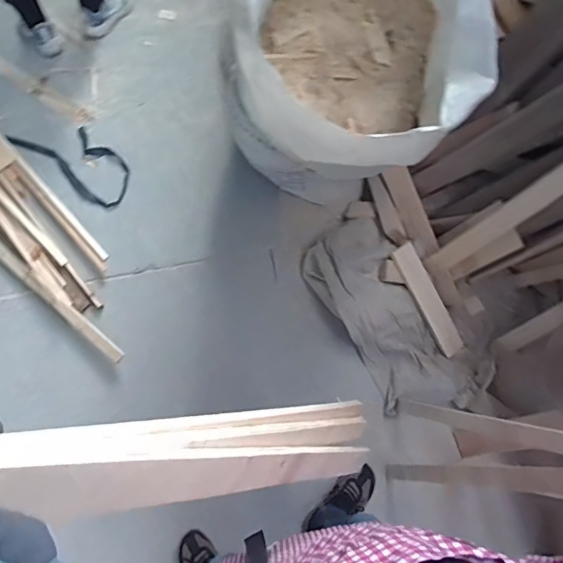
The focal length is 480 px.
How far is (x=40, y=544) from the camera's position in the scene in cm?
31.0

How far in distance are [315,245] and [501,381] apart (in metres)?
0.634

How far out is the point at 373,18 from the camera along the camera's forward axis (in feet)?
3.083

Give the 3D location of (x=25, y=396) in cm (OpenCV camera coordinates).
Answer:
(-69.8, 31.3, 130.7)

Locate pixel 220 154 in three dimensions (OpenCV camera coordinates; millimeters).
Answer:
(-193, -403, 1516)

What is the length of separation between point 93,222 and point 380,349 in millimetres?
948

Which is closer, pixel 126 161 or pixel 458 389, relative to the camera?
pixel 458 389

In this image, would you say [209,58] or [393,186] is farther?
[209,58]

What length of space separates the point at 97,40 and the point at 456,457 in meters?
1.766

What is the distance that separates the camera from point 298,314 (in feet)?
4.653

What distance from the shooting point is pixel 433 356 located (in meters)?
1.341

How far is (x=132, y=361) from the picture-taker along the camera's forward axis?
1.357 metres

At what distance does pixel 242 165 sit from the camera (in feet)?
4.879

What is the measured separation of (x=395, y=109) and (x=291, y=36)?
0.787ft

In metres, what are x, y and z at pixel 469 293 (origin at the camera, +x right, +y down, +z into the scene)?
(0.554, 0.036, 1.412)

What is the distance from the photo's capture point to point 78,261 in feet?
4.686

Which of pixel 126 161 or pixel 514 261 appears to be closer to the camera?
pixel 514 261

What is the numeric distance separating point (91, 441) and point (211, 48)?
5.044ft

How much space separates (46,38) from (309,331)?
4.351ft

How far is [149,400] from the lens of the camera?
1.341 m

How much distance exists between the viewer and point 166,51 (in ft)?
5.418
